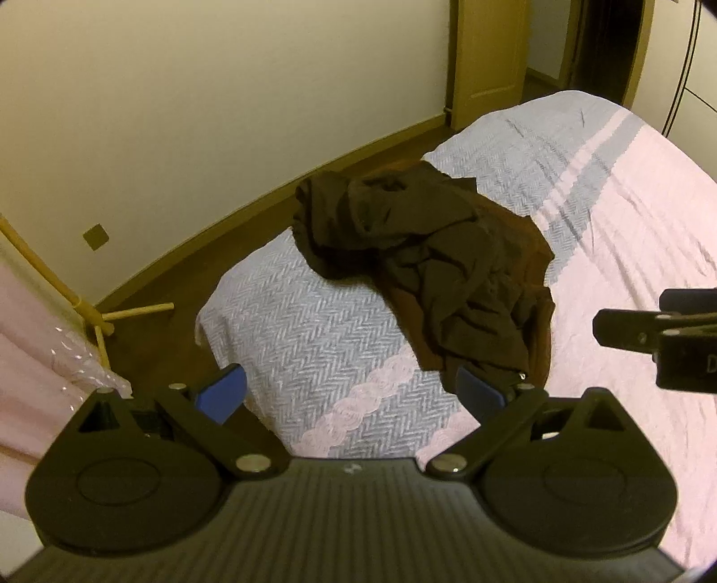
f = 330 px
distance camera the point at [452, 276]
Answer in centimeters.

The depth is 41.3 centimeters.

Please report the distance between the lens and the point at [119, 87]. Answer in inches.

That's 26.7 inches.

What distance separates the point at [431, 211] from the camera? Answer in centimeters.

The point at [431, 211] sits about 43.2 centimeters away.

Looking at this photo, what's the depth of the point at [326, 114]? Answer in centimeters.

About 129.2 centimeters from the camera.

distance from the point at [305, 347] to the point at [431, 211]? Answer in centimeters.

Looks like 24.5 centimeters.

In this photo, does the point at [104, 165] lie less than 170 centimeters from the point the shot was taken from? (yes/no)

yes

